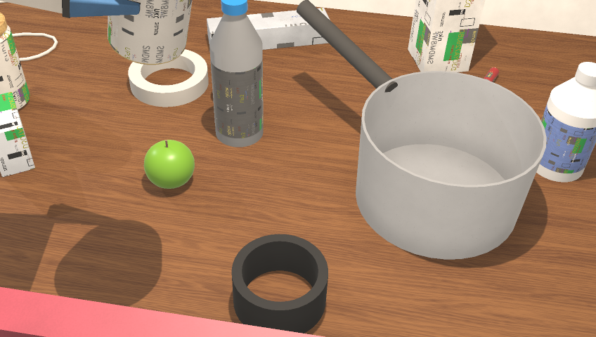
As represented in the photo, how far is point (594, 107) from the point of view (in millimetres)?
786

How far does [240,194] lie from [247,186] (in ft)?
0.056

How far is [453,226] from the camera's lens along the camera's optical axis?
2.362 feet

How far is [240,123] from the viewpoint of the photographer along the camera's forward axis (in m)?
0.861

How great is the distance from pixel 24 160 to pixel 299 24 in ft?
1.462

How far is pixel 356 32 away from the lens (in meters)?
1.099

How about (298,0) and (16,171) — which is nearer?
(16,171)

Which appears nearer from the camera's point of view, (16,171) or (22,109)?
(16,171)

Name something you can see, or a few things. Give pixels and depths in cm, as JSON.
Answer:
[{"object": "pot", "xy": [441, 147], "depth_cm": 89.1}]

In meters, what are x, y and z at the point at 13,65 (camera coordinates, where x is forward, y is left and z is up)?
(0.887, 0.368, 0.133)

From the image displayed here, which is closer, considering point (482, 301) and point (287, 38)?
point (482, 301)

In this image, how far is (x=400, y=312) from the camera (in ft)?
2.315

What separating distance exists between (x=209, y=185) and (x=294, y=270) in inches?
6.64

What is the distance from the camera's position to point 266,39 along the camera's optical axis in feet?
3.424

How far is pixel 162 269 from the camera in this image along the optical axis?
737 mm

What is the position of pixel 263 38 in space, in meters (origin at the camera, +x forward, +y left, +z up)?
(1.041, 0.052, 0.198)

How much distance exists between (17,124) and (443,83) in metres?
0.510

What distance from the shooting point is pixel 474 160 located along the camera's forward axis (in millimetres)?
875
